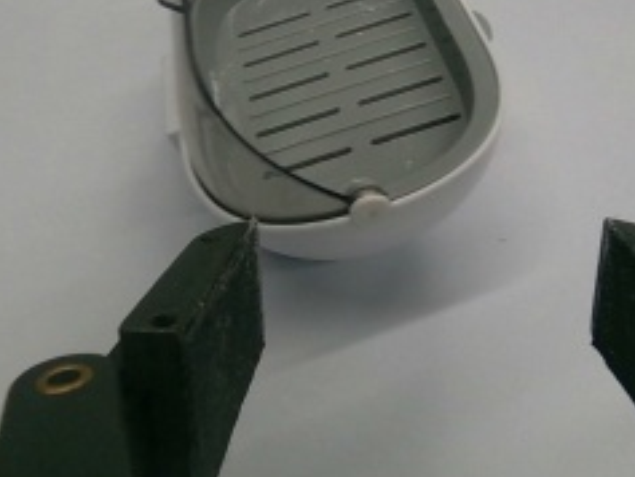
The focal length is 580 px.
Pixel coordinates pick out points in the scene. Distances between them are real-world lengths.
Q: distance between point (255, 424) and point (269, 470)?

It comes to 12 millimetres.

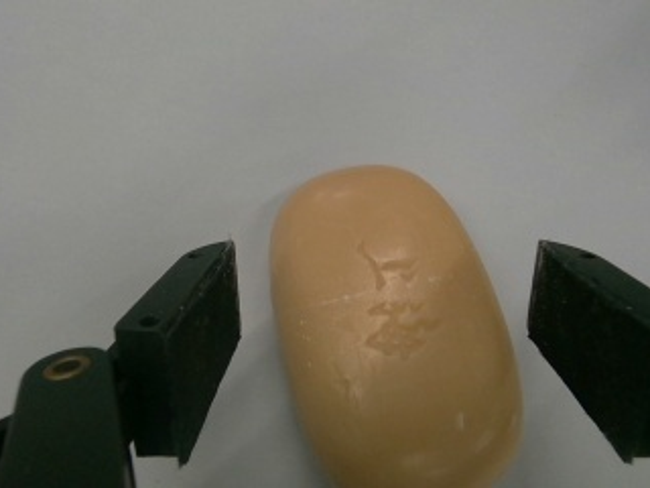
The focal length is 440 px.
Q: distance between point (5, 308) and point (317, 389)?

It comes to 100 millimetres.

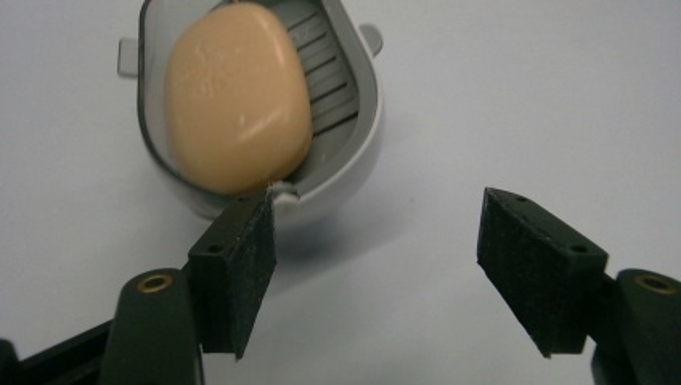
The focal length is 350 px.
Q: distance between point (660, 167) and point (497, 34)?

It comes to 134 millimetres.

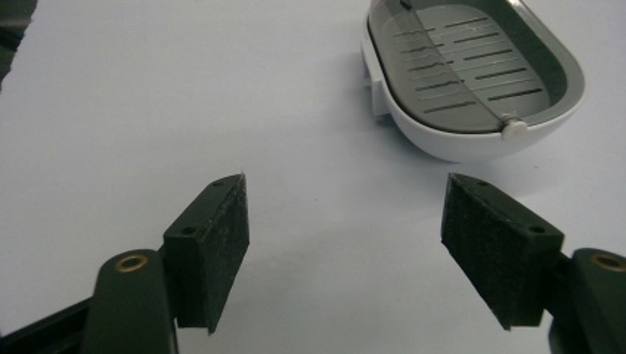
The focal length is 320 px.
Q: distance between point (135, 257) and point (300, 191)?

It comes to 96 millimetres.

